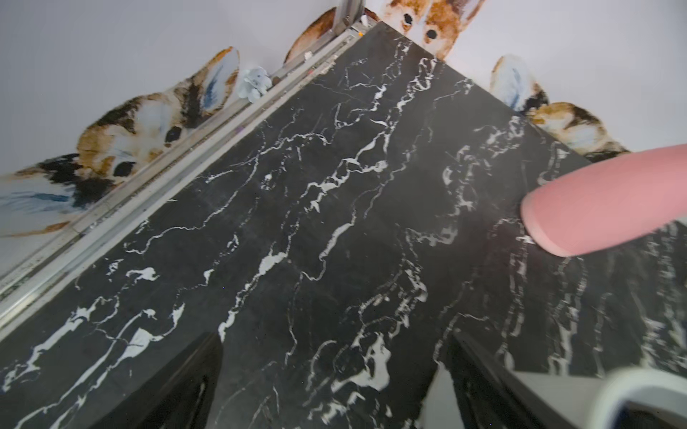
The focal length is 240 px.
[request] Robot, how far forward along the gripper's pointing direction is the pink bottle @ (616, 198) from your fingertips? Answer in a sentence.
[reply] Along the tool axis, the pink bottle @ (616, 198) sits beyond the tool tip by 5 inches.
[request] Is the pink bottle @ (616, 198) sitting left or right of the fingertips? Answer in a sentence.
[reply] From the hand's current position, the pink bottle @ (616, 198) is to the right.
